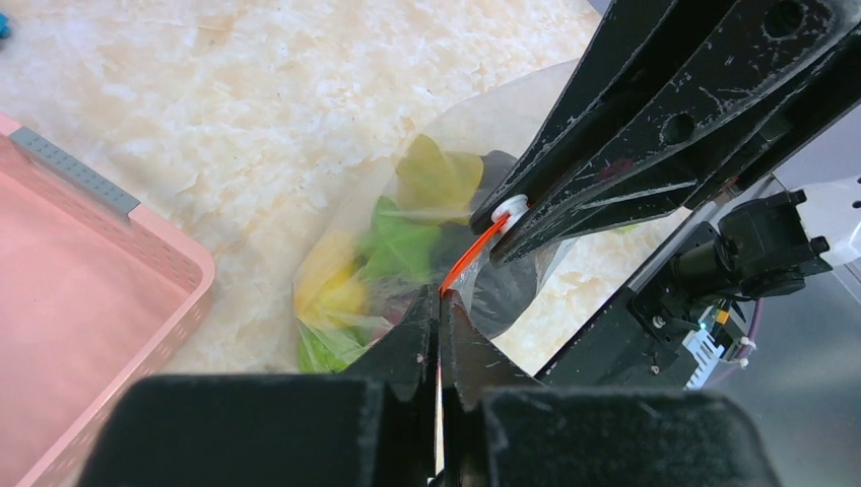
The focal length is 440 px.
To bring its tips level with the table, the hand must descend 0.228m.
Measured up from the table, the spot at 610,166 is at 0.275m.
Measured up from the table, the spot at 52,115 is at 0.000m.
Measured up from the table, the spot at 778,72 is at 0.320m.
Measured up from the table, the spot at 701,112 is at 0.302m.
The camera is 0.363m above the table.
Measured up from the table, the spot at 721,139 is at 0.290m.
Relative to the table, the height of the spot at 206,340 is 0.000m.
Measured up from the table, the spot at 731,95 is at 0.310m.
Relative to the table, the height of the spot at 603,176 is 0.272m.
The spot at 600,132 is 0.273m above the table.
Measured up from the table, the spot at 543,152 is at 0.259m.
